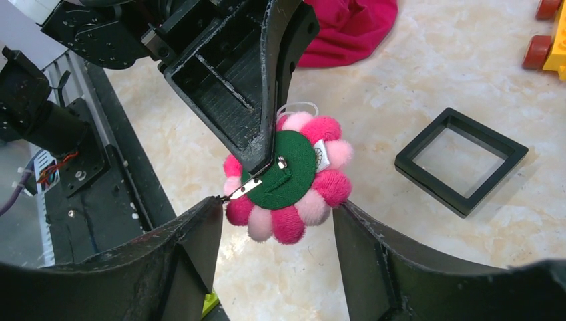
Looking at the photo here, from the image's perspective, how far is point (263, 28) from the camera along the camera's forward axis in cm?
15.8

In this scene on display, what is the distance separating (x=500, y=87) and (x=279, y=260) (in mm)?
260

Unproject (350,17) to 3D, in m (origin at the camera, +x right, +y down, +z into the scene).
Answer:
(0.079, -0.172, 0.341)

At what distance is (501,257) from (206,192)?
10.77 inches

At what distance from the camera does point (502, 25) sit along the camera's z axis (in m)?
0.298

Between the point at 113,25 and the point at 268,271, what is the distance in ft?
0.788

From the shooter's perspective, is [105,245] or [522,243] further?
[105,245]

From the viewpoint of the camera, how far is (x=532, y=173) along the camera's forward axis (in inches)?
8.88

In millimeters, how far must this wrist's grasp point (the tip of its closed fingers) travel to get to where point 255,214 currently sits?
15

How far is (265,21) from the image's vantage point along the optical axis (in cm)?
15.8

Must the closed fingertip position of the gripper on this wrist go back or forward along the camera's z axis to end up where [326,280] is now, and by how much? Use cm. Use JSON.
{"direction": "forward", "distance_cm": 9.1}

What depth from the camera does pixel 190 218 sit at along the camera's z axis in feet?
0.353

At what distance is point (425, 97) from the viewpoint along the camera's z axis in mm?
288

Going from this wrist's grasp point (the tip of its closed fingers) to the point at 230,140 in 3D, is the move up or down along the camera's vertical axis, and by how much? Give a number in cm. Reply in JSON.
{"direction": "up", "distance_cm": 3.2}

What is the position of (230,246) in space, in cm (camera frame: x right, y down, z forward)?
(-5.2, 8.2, 28.4)

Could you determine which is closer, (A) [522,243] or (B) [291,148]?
(B) [291,148]

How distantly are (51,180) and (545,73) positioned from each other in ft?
1.991

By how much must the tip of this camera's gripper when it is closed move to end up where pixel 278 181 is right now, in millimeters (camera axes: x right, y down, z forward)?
(2, -11, -11)

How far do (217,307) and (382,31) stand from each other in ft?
1.116

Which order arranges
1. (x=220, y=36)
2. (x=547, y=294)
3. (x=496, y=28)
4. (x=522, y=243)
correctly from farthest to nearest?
(x=496, y=28) > (x=522, y=243) > (x=220, y=36) > (x=547, y=294)

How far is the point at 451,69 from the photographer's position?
0.961ft

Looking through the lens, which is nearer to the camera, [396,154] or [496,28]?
[396,154]

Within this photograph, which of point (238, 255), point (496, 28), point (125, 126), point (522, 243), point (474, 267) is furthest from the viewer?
point (125, 126)

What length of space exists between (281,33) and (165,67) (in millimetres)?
73

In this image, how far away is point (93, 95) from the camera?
50.6cm

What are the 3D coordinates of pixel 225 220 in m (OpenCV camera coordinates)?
(-0.059, 0.060, 0.298)

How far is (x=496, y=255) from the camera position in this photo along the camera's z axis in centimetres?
20.9
